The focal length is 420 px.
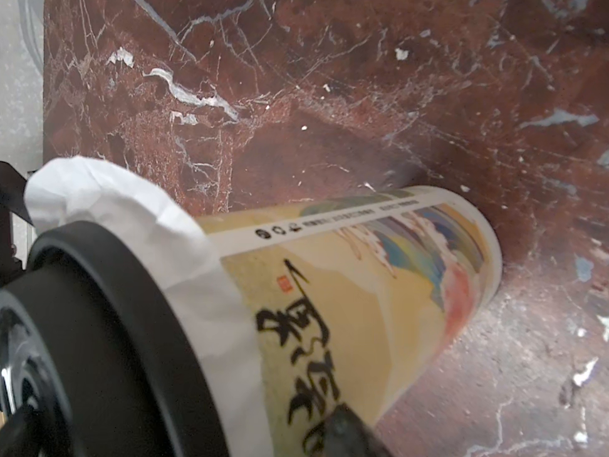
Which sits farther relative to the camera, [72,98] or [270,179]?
[72,98]

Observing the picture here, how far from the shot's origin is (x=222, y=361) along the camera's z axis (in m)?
0.081

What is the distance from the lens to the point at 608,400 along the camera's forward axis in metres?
0.205

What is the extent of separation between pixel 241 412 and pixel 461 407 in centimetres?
18.3

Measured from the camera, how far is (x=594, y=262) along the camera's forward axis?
0.195 metres

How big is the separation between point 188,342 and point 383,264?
7.6 centimetres

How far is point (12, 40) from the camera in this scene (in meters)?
0.490

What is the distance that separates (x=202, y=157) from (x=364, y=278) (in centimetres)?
22.2

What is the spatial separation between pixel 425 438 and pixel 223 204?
0.175 meters

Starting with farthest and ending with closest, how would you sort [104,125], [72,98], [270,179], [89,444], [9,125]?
[9,125], [72,98], [104,125], [270,179], [89,444]

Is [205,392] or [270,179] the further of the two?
[270,179]

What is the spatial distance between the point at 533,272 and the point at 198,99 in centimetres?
22.3

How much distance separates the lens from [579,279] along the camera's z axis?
0.655 feet

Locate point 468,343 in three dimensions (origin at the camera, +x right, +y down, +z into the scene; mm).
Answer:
(69, 48, 230)

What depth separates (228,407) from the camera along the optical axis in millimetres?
79

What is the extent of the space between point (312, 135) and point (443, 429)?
0.154 meters

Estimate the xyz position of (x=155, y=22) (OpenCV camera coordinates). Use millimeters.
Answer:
(-122, -161, 321)

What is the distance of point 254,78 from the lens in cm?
27.2

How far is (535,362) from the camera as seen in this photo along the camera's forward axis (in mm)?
216

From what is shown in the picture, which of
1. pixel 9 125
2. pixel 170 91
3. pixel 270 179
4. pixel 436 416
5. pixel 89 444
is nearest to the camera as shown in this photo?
pixel 89 444

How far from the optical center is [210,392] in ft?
0.251

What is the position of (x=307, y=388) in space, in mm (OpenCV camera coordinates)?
(-1, 31, 97)

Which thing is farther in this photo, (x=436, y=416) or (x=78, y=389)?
(x=436, y=416)
